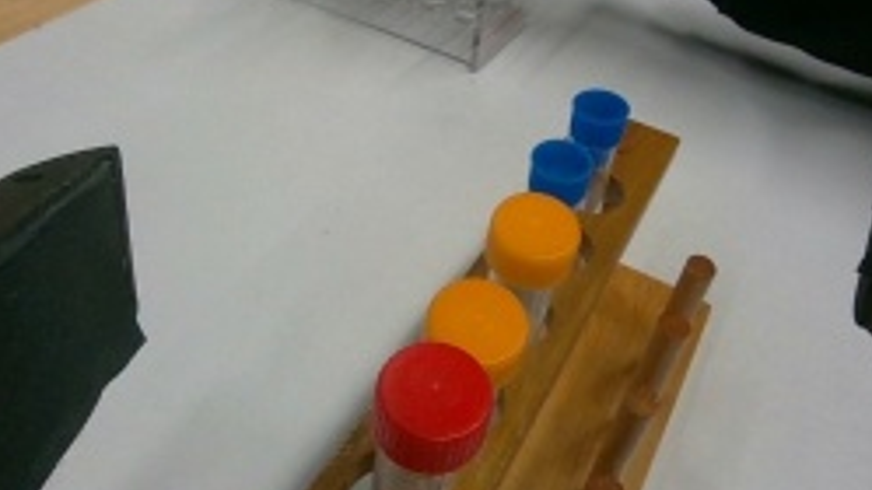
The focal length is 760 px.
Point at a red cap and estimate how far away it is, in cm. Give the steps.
Location: (436, 393)
Endpoints: (434, 344), (434, 474)
Span in pixels = 474 − 344 = 130 px
Actual span ≈ 2.2 cm
Depth = focal length × actual span ÷ span in pixels = 760 × 2.2 ÷ 130 = 12.9 cm
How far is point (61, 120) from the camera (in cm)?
38.9
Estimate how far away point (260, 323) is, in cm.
30.0
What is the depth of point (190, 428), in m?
0.264
